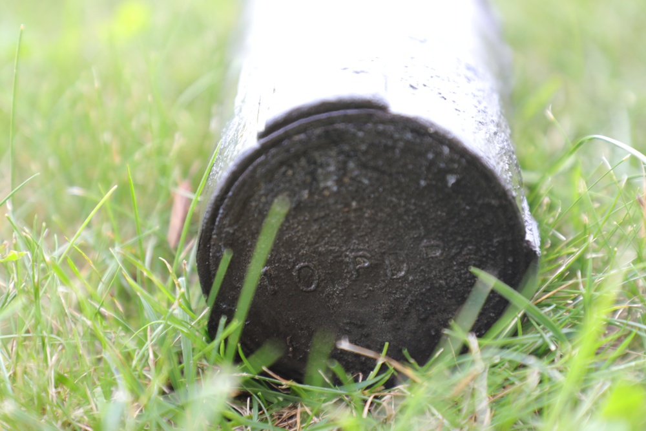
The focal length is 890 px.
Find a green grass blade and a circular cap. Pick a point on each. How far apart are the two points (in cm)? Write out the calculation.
Green grass blade: at (13, 113), depth ~ 24.8 cm
Circular cap: at (360, 236), depth ~ 20.7 cm
Gap across the image ~ 10.1 cm
Depth gap = 24.8 - 20.7 = 4.1 cm
Distance = sqrt(gap across the image**2 + depth gap**2) = sqrt(10.1**2 + 4.1**2) = 10.9 cm
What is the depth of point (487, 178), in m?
0.198
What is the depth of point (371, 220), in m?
0.205
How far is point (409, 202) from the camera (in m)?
0.202
